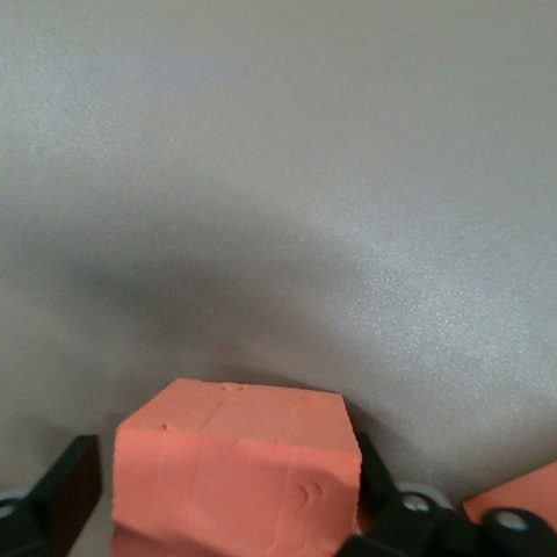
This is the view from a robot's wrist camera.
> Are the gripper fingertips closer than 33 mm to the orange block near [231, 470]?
No
